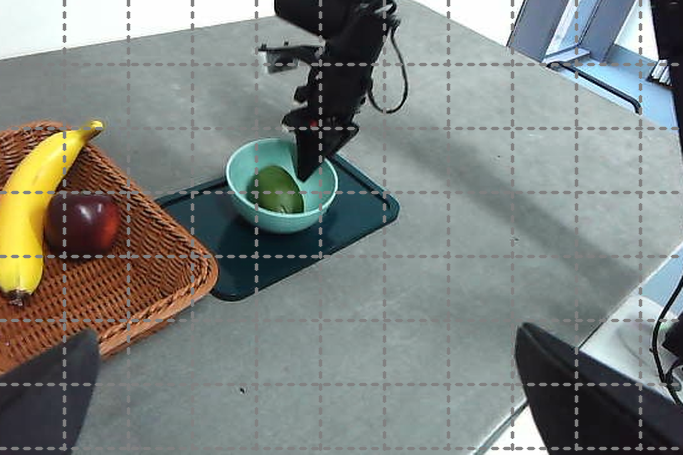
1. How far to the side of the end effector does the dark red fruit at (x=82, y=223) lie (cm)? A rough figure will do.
Just about 20 cm to the left.
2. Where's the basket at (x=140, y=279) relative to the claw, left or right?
Left, no doubt.
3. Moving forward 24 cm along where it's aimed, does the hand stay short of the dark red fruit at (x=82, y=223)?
Yes
